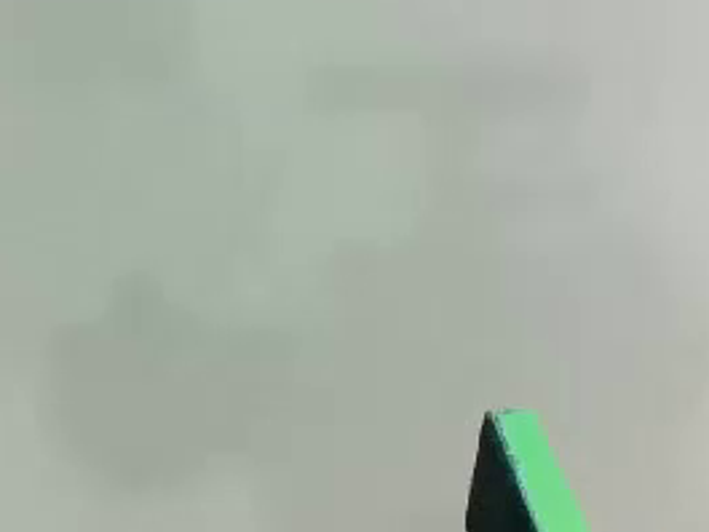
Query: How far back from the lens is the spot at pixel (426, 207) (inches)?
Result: 11.3 in or so.
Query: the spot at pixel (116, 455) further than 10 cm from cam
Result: Yes.
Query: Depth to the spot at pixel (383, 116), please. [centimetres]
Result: 28.4 cm or so.
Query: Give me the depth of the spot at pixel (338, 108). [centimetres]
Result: 27.9 cm, roughly.
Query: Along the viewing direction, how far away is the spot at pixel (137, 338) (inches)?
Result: Somewhere near 10.1 in.
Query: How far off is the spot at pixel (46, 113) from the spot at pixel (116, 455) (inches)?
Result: roughly 3.7 in
